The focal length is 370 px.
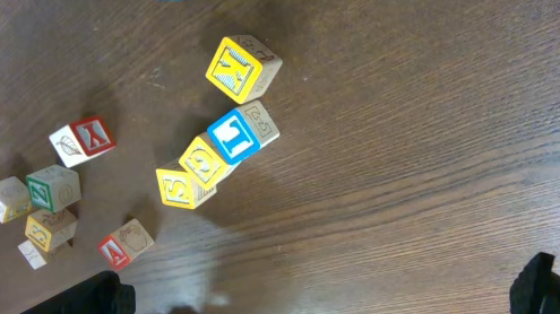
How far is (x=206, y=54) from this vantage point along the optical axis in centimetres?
26.5

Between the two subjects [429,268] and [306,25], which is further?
[429,268]

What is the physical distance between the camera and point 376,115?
9.03 inches

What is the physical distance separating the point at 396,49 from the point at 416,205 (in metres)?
0.102

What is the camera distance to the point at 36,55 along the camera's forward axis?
33.5 cm

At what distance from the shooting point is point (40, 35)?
1.066 feet

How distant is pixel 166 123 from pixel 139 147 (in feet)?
0.134

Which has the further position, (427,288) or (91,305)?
(427,288)

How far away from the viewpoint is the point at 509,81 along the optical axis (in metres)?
0.192

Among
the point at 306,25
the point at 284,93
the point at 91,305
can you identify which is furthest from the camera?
the point at 284,93

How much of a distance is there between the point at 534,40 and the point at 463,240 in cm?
12.8

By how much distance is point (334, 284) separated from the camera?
11.38 inches

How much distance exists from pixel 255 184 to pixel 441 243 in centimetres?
14.1

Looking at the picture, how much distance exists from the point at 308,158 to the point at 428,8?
12.1cm

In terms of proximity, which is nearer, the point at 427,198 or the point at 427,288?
the point at 427,198

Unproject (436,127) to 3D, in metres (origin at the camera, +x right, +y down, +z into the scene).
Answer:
(0.095, -0.018, 0.216)

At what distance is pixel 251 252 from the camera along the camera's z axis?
313 mm

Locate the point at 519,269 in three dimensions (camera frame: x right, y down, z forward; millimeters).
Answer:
(155, 73, 224)

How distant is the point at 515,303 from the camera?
3.49 inches

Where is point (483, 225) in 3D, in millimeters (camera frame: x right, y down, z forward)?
(130, 44, 224)

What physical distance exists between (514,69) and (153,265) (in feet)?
1.142

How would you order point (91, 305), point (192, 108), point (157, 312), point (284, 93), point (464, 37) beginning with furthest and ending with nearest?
point (157, 312) > point (192, 108) > point (284, 93) > point (464, 37) > point (91, 305)

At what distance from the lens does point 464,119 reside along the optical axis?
20.8cm
